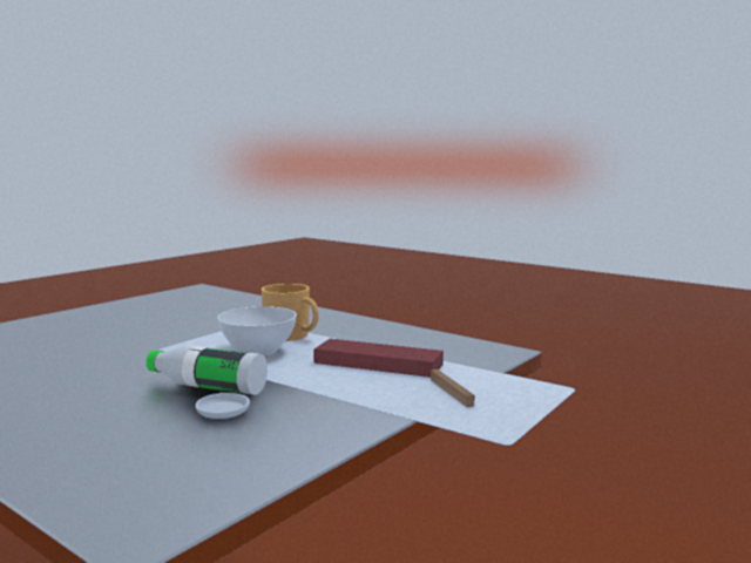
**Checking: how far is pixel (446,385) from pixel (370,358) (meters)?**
about 0.134 metres

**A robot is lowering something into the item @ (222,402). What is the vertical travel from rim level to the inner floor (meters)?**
about 0.009 metres

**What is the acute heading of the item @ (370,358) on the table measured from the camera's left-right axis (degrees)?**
about 20 deg

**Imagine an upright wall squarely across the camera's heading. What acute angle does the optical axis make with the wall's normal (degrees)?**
about 12 deg

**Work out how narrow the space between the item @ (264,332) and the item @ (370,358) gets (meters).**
about 0.051 metres

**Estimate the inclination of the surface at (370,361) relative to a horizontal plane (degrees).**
about 89 deg

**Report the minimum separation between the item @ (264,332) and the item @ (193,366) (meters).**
about 0.072 metres

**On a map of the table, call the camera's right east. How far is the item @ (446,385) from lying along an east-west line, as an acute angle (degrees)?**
about 69 deg

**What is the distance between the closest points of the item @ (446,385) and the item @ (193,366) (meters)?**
about 0.222 metres

